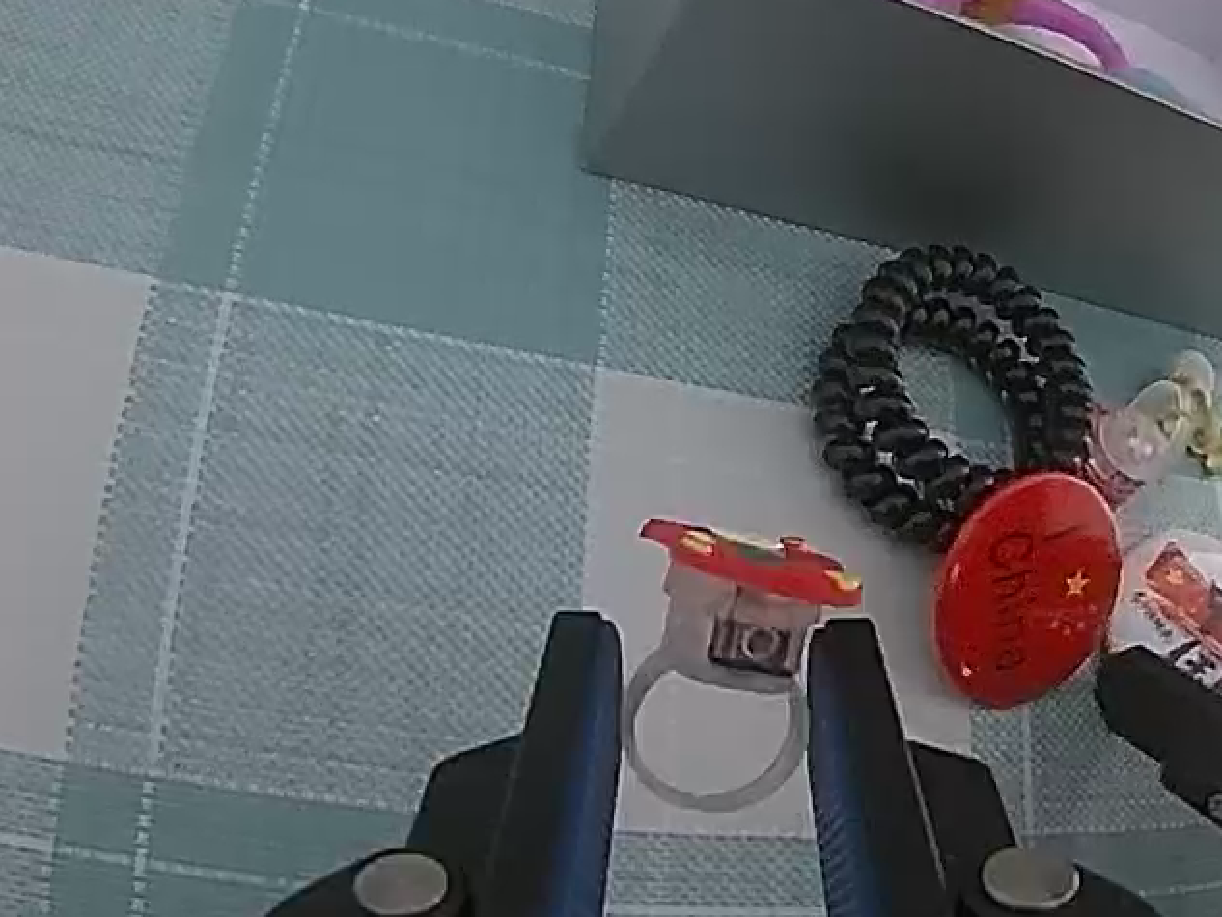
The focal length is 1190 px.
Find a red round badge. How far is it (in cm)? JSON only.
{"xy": [1022, 589], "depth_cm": 19.4}
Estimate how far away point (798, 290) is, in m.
0.219
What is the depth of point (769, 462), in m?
0.202
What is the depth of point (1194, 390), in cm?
23.8
